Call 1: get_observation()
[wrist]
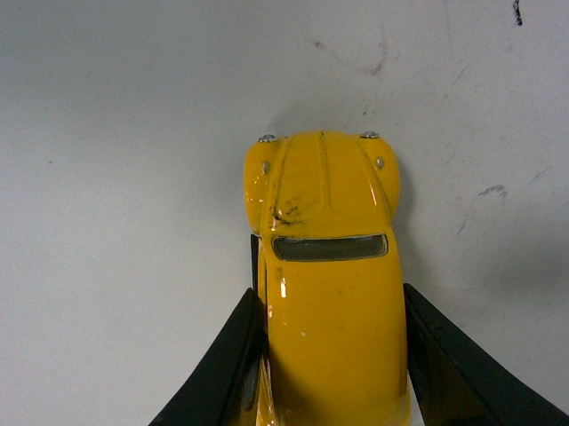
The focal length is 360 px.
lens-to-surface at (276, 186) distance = 9.0 cm
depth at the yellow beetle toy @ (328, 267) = 8.4 cm
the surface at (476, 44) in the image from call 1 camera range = 12.9 cm
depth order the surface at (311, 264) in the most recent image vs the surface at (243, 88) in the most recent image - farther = the surface at (243, 88) in the most recent image
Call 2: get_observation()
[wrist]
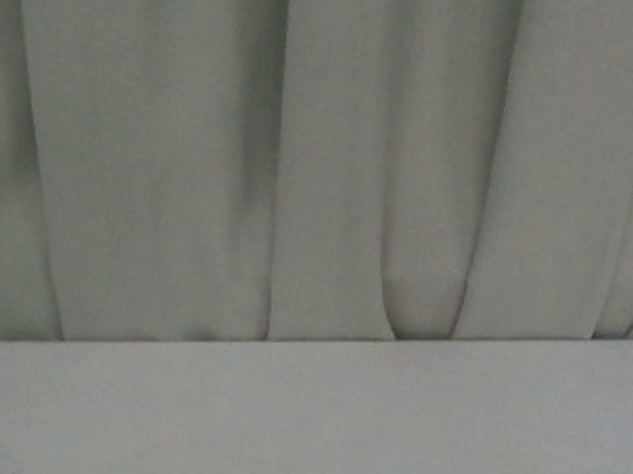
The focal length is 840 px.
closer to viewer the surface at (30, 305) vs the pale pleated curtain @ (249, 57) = the pale pleated curtain @ (249, 57)
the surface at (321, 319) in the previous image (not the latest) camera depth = 8.1 cm
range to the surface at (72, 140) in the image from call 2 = 47.5 cm
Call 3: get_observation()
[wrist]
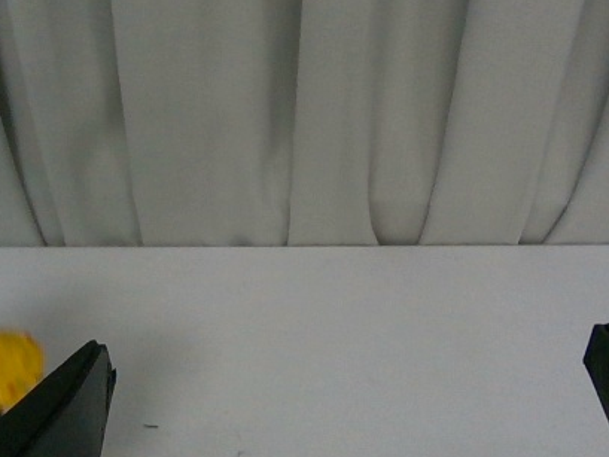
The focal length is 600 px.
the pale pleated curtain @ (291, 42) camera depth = 46.2 cm
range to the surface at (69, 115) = 48.6 cm
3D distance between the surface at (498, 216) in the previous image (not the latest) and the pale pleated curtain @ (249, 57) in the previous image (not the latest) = 18.1 cm
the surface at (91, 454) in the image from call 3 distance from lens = 9.0 cm
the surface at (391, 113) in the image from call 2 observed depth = 49.1 cm
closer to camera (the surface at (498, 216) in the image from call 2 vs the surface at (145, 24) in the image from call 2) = the surface at (145, 24) in the image from call 2
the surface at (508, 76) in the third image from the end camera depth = 12.8 cm
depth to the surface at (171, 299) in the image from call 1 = 11.6 cm
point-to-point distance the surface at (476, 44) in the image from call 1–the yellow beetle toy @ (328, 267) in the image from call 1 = 10.7 cm
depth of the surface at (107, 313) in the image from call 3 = 50.2 cm
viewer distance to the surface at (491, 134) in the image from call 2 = 50.9 cm
